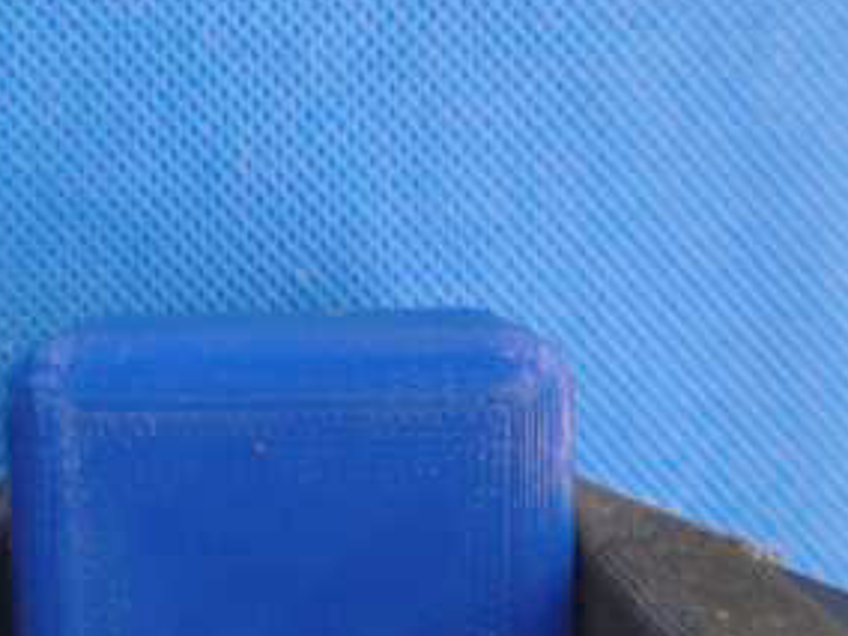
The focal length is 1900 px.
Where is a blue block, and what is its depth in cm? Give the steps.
Pixel: (294, 589)
Endpoints: (15, 594), (574, 583)
Size in pixels = sqrt((574 - 15)^2 + (594 - 583)^2) = 559 px
Physical size ≈ 4.0 cm
Distance = focal length * physical size / size in pixels = 1900 * 4.0 / 559 = 13.6 cm
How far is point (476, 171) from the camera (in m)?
0.18
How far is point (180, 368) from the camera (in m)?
0.13
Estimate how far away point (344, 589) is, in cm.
13.4
